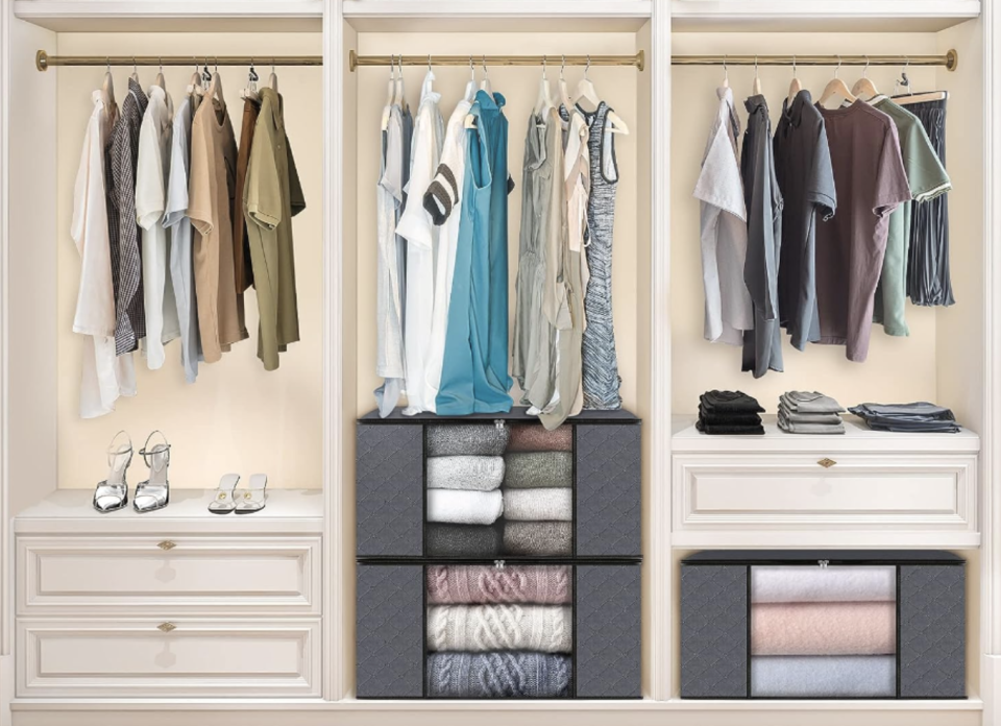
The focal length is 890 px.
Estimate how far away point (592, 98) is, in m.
2.908
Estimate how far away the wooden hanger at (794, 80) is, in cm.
297.9
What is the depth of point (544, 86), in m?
2.861
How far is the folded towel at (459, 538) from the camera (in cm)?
277.3
